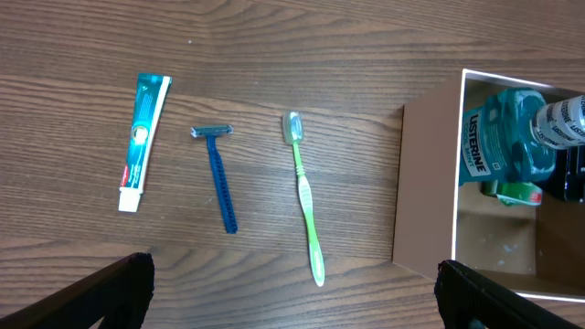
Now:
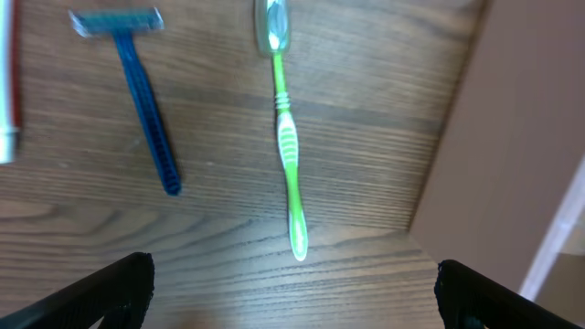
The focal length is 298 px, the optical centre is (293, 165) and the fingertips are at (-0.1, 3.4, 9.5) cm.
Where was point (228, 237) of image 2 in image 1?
[267, 268]
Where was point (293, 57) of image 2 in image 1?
[305, 145]
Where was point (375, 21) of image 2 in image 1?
[349, 124]
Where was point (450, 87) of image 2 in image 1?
[397, 158]
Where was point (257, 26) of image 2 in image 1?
[284, 129]
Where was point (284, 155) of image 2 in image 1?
[304, 204]
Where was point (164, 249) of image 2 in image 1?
[221, 280]
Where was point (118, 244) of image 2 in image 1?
[188, 277]
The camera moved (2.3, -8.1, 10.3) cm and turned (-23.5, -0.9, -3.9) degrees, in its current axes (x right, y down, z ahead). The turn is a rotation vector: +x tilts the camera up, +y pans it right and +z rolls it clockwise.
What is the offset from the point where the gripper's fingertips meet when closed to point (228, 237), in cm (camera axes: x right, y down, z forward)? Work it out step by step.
Same point in image 1: (267, 268)
Lens distortion: small
With the camera's turn undone = (267, 268) rotated by (23.5, 0.9, 3.9) degrees = (270, 140)
Disparity in y = 140 - 237 = -97 px
Pixels from centre = 140 - 165 = -25 px
Depth = (focal length * move down - pixels from centre * move ahead) / disparity = (298 * (-8.1) - (-25) * 10.3) / (-97) = (-2413.8 - (-257.5)) / (-97) = -2156.3 / (-97) = 22.2 cm
Right of the camera = (x - centre x) * depth / focal length = (228 - 293) * 22.2 / 298 = -4.8 cm
Down from the camera = (y - centre y) * depth / focal length = (237 - 165) * 22.2 / 298 = 5.4 cm
From the fingertips = (right, down, depth) - fingertips = (-4.8, 5.4, 22.2) - (-0.1, 3.4, 9.5) = (-4.7, 2.0, 12.7) cm
If I closed now, would that point be between the fingertips? no
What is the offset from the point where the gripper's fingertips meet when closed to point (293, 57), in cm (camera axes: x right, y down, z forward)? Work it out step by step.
Same point in image 1: (305, 145)
Lens distortion: small
With the camera's turn undone = (305, 145) rotated by (23.5, 0.9, 3.9) degrees = (318, 12)
Disparity in y = 12 - 57 = -45 px
Pixels from centre = 12 - 165 = -153 px
Depth = (focal length * move down - pixels from centre * move ahead) / disparity = (298 * (-8.1) - (-153) * 10.3) / (-45) = (-2413.8 - (-1575.9)) / (-45) = -837.9 / (-45) = 18.6 cm
Right of the camera = (x - centre x) * depth / focal length = (293 - 293) * 18.6 / 298 = 0.0 cm
Down from the camera = (y - centre y) * depth / focal length = (57 - 165) * 18.6 / 298 = -6.7 cm
From the fingertips = (right, down, depth) - fingertips = (0.0, -6.7, 18.6) - (-0.1, 3.4, 9.5) = (0.1, -10.1, 9.1) cm
If I closed now, would that point be between the fingertips? no
